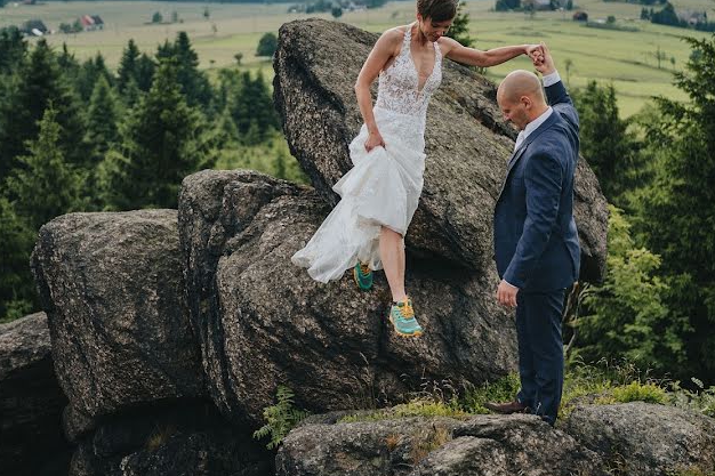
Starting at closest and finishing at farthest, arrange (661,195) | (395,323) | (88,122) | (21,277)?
(395,323) < (661,195) < (21,277) < (88,122)

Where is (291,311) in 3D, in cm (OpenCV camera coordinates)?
(-94, 104, 1119)

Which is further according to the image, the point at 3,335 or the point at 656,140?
the point at 656,140

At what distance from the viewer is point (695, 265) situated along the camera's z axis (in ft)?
78.3

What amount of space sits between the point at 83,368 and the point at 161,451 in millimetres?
2204

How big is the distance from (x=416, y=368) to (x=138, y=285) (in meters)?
5.50

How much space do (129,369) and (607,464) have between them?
8141mm

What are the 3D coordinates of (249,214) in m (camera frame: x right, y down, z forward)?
(-1.81, -0.41, 13.13)

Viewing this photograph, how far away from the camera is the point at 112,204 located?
36.8 m

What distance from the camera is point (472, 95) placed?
561 inches

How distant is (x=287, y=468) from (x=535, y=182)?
4356mm

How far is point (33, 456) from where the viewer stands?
16828 millimetres

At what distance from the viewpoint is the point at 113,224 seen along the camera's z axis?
14472 mm

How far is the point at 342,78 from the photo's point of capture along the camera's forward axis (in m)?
12.6

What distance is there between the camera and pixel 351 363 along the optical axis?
1097 cm

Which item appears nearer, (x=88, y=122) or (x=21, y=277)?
(x=21, y=277)

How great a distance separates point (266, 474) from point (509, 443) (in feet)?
16.0

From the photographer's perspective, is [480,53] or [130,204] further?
[130,204]

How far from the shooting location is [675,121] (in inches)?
988

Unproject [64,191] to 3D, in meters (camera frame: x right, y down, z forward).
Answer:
(-13.70, -2.20, 36.56)

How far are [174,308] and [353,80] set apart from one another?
16.5ft

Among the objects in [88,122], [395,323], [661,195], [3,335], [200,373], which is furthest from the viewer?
[88,122]

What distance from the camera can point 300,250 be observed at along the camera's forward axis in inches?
446
